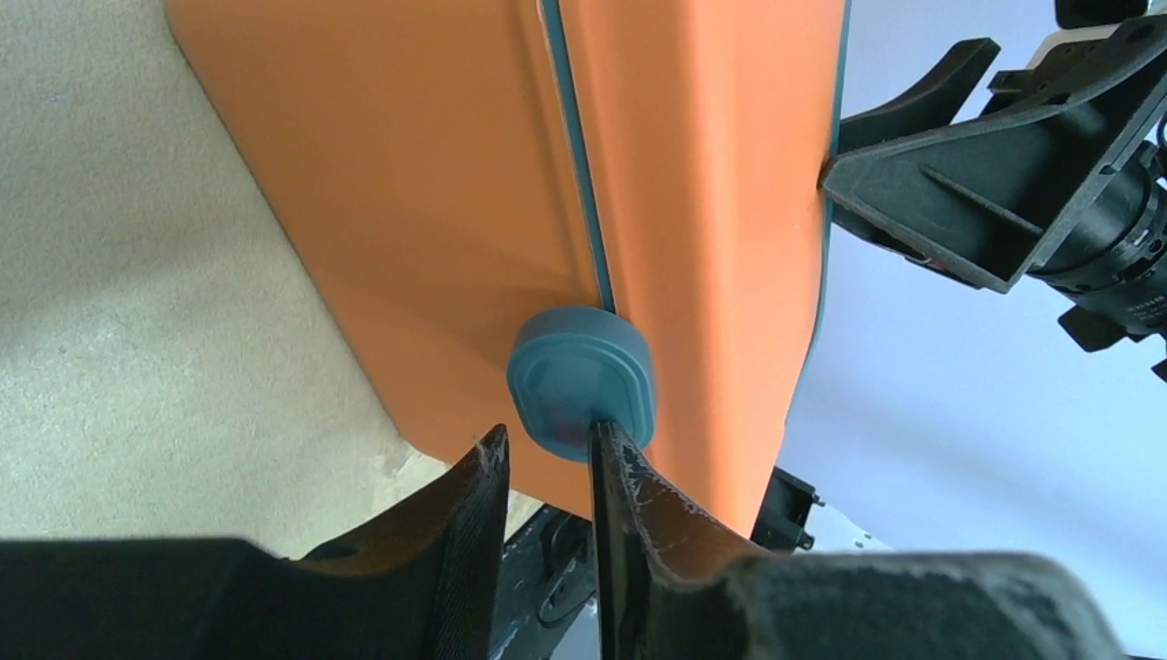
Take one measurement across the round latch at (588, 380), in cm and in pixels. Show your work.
Real span: about 3.7 cm
Edge pixels: (513, 398), (653, 366)
Span in the image = sqrt((653 - 513)^2 + (398 - 366)^2) = 144 px
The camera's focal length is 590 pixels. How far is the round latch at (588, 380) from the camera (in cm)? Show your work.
Depth = focal length * real span / span in the image = 590 * 3.7 / 144 = 15.2 cm
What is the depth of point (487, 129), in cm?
12.6
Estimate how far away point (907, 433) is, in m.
0.65
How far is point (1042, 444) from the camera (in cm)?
59.1
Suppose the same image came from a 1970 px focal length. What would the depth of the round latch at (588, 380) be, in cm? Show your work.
Depth = focal length * real span / span in the image = 1970 * 3.7 / 144 = 50.6 cm
